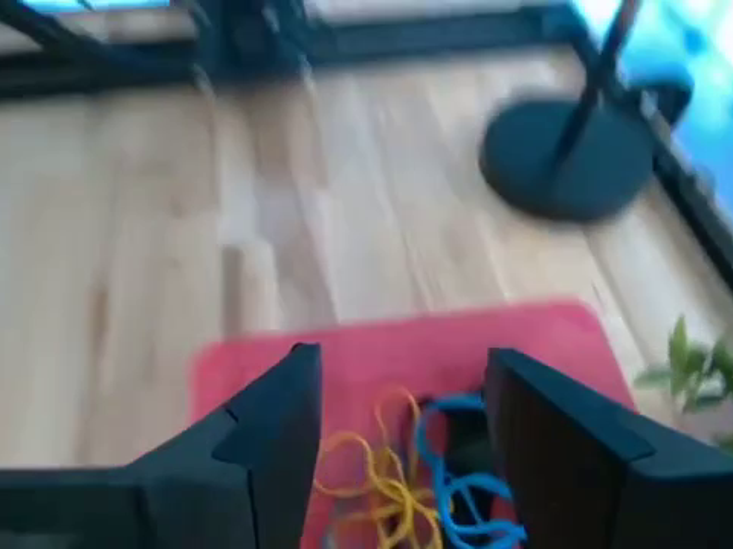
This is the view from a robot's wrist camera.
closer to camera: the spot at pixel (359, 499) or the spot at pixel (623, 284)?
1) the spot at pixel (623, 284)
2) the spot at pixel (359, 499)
2
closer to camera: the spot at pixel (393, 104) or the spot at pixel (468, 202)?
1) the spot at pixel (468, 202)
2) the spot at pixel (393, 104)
1
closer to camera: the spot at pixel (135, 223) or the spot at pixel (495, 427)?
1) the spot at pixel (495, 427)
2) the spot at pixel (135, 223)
1
